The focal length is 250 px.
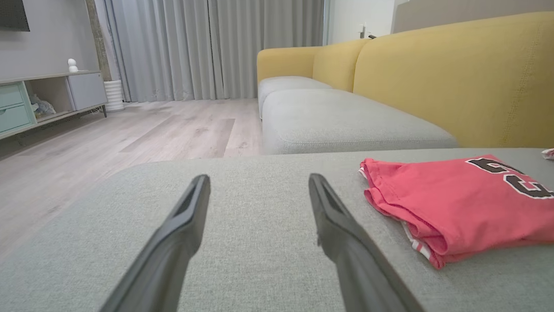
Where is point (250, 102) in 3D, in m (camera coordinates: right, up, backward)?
(-0.363, 0.714, -3.315)

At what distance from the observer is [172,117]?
8.323 feet

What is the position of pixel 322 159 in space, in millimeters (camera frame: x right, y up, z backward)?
(84, -7, -468)

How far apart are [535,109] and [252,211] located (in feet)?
2.621

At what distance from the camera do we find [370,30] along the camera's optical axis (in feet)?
6.909

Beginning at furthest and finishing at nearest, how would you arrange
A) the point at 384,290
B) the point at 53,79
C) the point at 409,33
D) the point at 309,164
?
the point at 53,79, the point at 409,33, the point at 309,164, the point at 384,290

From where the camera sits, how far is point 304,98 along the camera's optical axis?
4.053ft

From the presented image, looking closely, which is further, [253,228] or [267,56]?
[267,56]

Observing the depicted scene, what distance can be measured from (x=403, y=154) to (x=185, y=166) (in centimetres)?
41.6

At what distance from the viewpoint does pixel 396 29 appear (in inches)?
68.67

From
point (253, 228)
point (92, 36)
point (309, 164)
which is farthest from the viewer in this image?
point (92, 36)

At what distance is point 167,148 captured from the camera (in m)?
1.651

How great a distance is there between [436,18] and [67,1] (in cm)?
337.2

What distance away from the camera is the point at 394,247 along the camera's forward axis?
0.251 metres

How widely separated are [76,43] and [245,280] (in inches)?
137.00

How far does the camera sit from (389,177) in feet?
1.087

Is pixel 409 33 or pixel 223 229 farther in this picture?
pixel 409 33

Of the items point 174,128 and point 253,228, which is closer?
point 253,228

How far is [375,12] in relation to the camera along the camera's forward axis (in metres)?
1.999

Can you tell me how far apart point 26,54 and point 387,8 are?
9.688 feet

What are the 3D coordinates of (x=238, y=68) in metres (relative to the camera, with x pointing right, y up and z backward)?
(-0.557, 1.258, -3.557)

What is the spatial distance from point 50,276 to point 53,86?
2.636m

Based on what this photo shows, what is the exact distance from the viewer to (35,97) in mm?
1902
